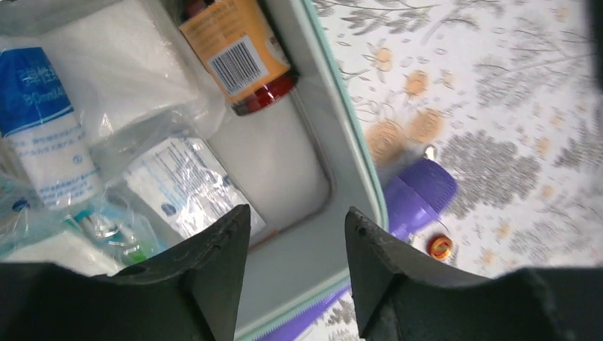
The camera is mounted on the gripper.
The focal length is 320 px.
A string stretched from the surface at (589, 205) to the surface at (182, 278) would measure 470mm.
Out of the surface at (304, 65) and the surface at (589, 205), the one further from the camera is the surface at (589, 205).
In terms of distance to the camera, between the surface at (117, 136) and the surface at (182, 278) the larger belongs to the surface at (117, 136).
From the viewpoint of this photo, the surface at (208, 129) is 209mm away.
